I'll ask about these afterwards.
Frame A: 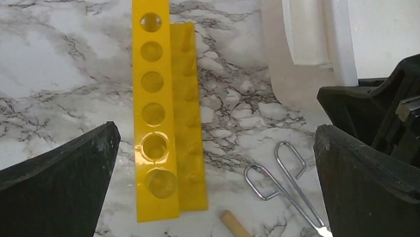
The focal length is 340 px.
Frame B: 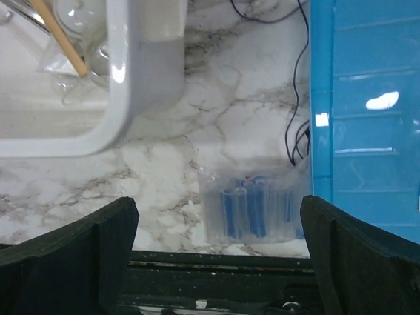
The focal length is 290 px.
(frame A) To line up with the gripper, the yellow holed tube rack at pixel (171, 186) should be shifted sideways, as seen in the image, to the right.
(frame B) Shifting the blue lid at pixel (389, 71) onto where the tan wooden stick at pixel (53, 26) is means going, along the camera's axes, 35 cm left, 6 cm up and 5 cm forward.
